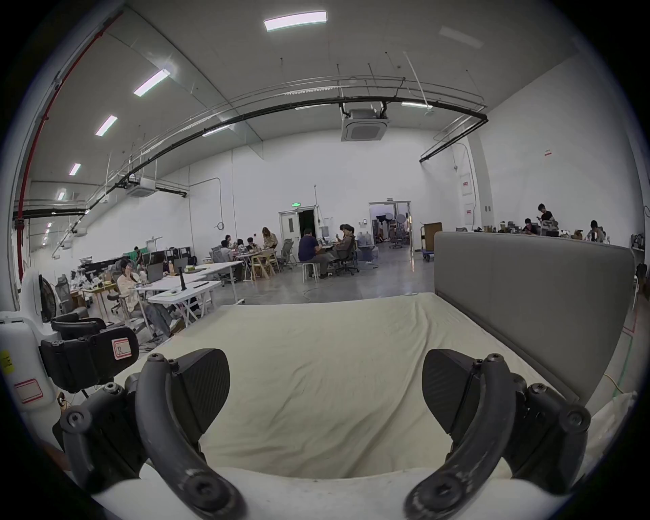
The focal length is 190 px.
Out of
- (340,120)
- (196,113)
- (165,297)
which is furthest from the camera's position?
(340,120)

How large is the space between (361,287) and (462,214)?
20.626 ft

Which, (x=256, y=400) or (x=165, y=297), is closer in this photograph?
(x=256, y=400)

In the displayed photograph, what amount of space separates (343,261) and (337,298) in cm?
173.6

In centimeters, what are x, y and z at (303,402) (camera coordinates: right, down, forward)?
(-7.8, 50.4, 56.4)

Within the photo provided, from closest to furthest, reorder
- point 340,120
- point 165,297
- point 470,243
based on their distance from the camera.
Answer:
point 470,243
point 165,297
point 340,120

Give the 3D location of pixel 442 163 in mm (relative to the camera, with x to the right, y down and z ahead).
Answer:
(4959, -4079, 6454)

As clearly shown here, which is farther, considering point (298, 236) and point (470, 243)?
point (298, 236)

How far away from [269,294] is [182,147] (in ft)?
22.834

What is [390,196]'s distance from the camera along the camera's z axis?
6899 mm

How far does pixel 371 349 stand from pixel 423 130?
894.3 cm

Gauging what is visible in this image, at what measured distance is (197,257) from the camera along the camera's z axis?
25.303 feet

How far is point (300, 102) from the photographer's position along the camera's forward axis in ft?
9.396

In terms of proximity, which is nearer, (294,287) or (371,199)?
(294,287)

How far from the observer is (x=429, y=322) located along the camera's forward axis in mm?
995

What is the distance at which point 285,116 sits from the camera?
525.3 centimetres

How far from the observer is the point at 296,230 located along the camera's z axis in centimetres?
730.4

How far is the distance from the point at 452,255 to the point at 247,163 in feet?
26.837

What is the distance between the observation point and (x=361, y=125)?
3398 mm

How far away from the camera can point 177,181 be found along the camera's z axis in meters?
7.219

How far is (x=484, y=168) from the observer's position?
16.939 feet

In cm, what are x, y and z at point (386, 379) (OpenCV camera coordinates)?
(23.7, 46.1, 62.9)

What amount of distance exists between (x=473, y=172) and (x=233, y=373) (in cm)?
855.2
